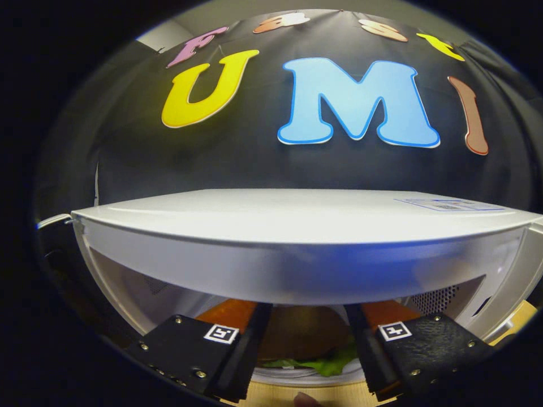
<question>Does the spot at [214, 105] lie farther from the camera than the spot at [372, 133]?</question>
<answer>Yes.</answer>
<question>From the camera's viewpoint, is the spot at [260, 97] closer in than the spot at [309, 303]?</question>
<answer>No.</answer>
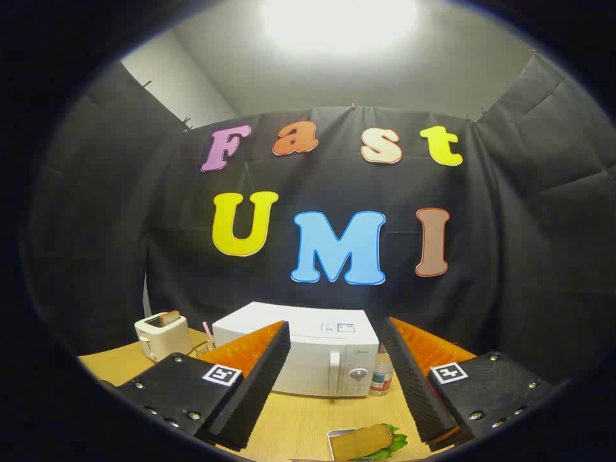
<question>Does the spot at [274, 167] lie farther from the camera than the white microwave @ [313, 356]?</question>
<answer>Yes.</answer>
<question>From the camera's viewpoint, is the spot at [310, 394] closer in than the spot at [192, 124]?</question>
<answer>Yes.</answer>
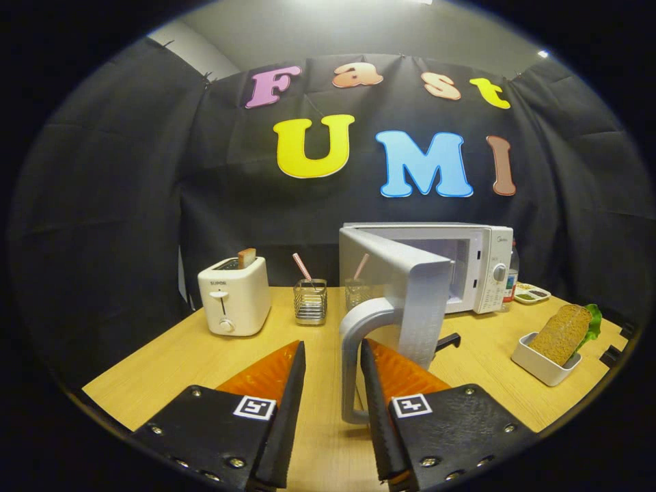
<question>Does the wooden table @ [184, 355] lie farther from the camera than the white microwave @ [479, 265]?</question>
<answer>No.</answer>
<question>From the camera's viewpoint, is the white toaster @ [234, 295] closer in than the spot at [257, 190]?</question>
<answer>Yes.</answer>
